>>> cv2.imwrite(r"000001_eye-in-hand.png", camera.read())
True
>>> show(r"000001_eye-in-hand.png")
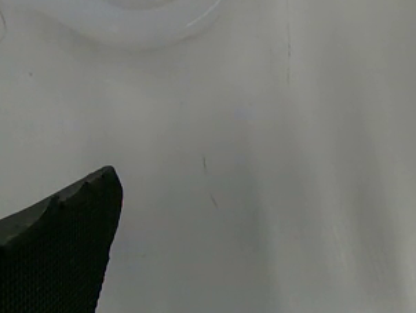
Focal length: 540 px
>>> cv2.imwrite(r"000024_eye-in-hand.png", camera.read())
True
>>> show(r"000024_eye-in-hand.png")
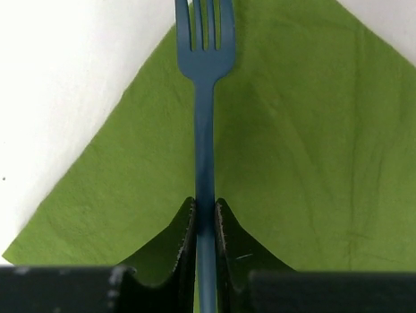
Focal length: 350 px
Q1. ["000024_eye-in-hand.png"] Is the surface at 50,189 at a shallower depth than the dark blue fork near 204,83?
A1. No

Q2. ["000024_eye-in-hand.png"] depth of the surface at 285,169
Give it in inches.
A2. 6.2 in

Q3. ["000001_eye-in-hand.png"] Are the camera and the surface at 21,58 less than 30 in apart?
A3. Yes

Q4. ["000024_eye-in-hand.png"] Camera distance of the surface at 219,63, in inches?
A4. 5.5 in

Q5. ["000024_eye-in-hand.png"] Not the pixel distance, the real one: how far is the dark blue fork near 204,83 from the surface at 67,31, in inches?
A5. 3.3 in

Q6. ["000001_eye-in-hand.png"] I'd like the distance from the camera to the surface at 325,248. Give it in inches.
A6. 10.4 in

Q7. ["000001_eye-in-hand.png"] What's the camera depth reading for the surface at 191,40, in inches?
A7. 11.6 in

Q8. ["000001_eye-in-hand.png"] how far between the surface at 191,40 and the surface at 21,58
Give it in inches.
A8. 3.8 in

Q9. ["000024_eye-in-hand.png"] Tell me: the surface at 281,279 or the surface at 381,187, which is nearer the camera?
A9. The surface at 281,279

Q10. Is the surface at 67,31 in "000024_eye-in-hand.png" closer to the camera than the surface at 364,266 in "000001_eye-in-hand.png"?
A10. Yes

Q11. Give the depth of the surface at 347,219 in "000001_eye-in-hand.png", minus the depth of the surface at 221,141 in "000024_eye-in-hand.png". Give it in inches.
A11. 4.0 in

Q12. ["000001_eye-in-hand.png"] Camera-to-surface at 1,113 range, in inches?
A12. 12.2 in

